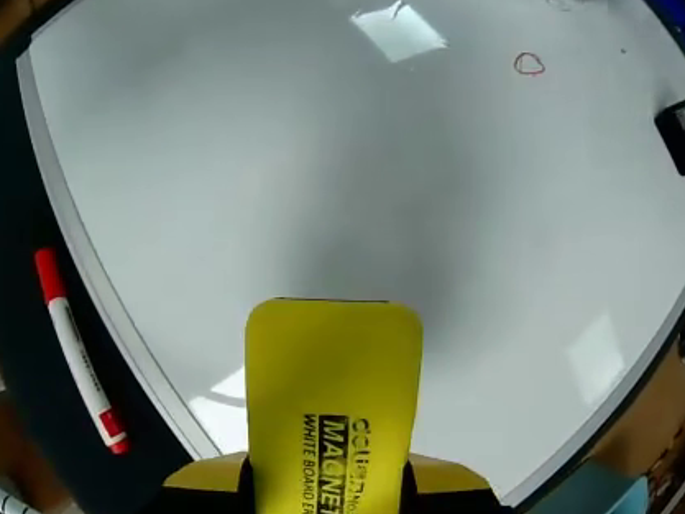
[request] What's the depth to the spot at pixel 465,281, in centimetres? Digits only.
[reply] 19.4
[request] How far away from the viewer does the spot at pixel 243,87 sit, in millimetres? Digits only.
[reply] 195
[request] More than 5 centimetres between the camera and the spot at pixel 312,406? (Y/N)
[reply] Y.
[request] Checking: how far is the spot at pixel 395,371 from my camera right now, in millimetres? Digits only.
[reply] 83
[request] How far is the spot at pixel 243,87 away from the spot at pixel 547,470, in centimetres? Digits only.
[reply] 34.0
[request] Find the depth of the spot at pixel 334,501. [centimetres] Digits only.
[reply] 7.7
